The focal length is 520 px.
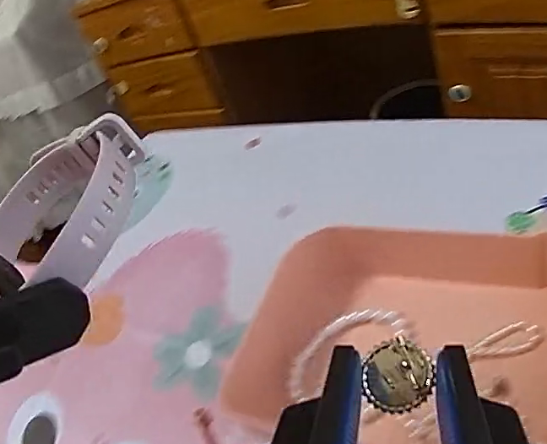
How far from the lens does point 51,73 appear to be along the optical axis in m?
1.225

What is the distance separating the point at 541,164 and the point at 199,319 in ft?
0.881

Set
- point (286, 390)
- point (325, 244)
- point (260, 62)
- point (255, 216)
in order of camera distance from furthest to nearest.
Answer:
1. point (260, 62)
2. point (255, 216)
3. point (325, 244)
4. point (286, 390)

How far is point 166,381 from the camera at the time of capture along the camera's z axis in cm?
33.1

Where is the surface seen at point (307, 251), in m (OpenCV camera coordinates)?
(0.020, 0.017, 0.305)

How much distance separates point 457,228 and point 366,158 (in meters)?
0.112

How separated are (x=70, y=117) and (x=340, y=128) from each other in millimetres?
1058

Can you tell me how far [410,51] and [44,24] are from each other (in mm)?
944

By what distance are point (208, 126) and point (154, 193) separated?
2.433 ft

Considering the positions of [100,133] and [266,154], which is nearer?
[100,133]

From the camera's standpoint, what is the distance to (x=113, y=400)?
1.109ft

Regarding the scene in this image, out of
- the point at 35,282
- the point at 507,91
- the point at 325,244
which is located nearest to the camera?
the point at 35,282

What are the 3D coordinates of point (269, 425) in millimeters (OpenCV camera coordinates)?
(-5, 95, 231)

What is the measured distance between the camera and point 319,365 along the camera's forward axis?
0.288m

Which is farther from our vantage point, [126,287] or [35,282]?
[126,287]

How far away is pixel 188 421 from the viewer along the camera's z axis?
302 millimetres

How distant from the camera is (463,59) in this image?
784 millimetres

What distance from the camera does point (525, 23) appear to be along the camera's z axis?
687 millimetres

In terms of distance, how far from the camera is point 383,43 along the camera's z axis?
1.219m

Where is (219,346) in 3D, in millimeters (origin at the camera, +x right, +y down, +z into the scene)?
(-38, 81, 335)

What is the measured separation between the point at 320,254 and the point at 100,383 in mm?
190

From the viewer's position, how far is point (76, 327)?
0.125 meters

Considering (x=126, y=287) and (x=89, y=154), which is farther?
(x=126, y=287)
